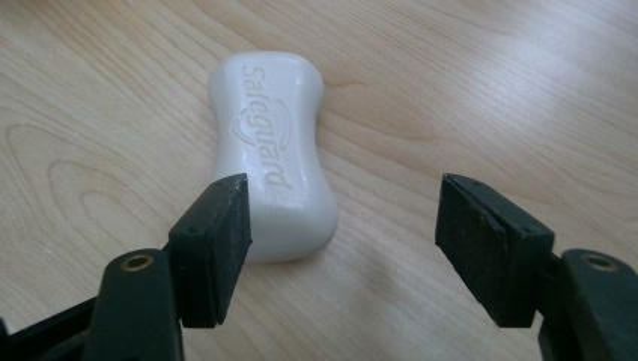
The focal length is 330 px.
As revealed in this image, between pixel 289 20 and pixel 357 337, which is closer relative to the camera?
pixel 357 337

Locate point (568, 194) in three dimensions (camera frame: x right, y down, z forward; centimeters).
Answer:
(12.0, 0.6, 15.5)

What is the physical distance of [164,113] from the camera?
6.26 inches

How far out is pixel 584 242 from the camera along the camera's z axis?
0.145 meters

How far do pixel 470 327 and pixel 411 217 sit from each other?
0.158 feet

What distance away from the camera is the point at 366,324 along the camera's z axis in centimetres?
12.5

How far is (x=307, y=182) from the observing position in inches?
4.64

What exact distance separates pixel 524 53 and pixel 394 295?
6.52 inches

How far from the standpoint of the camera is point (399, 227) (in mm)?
142

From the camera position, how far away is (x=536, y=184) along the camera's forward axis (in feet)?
0.511

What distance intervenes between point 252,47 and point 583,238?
0.189 m

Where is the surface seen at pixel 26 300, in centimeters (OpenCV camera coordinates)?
(-10.8, 4.4, 12.0)

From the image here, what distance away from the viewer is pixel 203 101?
16.3 centimetres

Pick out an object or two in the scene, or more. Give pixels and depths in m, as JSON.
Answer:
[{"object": "soap bar", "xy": [271, 151], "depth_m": 0.119}]

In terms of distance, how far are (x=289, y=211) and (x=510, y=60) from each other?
0.166 m

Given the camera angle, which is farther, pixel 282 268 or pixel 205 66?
pixel 205 66

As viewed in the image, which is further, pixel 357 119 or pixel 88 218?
pixel 357 119

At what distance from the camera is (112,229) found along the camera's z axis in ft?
0.438
